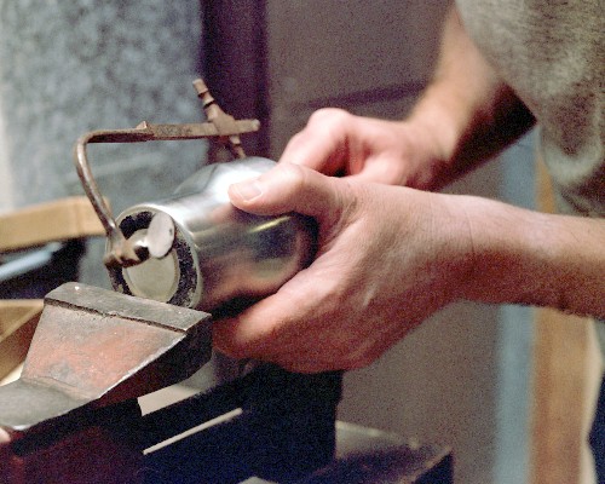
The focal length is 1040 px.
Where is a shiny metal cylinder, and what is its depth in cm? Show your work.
Location: (214, 245)
Opposite edges: (108, 269), (313, 230)
Span in pixels = sqrt((313 - 108)**2 + (269 - 230)**2) = 209 px
Real span ~ 9.8 cm
Distance from the camera = focal length * real span / span in pixels = 1040 * 9.8 / 209 = 48.8 cm
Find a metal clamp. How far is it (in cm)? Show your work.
Location: (149, 134)
Opposite edges: (96, 212), (219, 108)
Span in pixels = sqrt((219 - 96)**2 + (212 - 108)**2) = 161 px
Real span ~ 7.9 cm
Distance from the camera = focal length * real span / span in pixels = 1040 * 7.9 / 161 = 51.0 cm
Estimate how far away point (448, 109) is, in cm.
73.1
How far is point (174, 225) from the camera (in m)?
0.471
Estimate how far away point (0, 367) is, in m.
0.664
